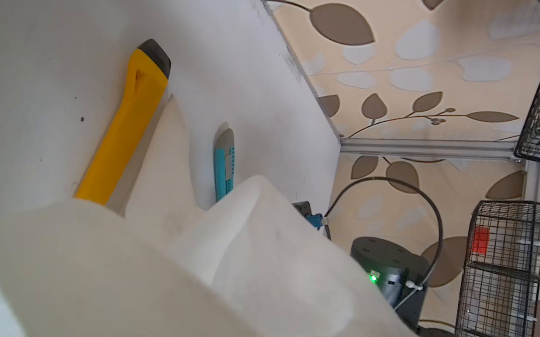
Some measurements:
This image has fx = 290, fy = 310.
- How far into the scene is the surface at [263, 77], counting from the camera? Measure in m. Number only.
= 0.459
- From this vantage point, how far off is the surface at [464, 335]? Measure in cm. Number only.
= 59.7
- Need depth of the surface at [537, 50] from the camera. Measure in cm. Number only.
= 49.1
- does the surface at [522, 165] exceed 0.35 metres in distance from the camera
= Yep
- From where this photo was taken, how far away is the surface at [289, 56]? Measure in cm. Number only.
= 52.6
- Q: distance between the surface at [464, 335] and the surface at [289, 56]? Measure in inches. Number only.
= 23.5
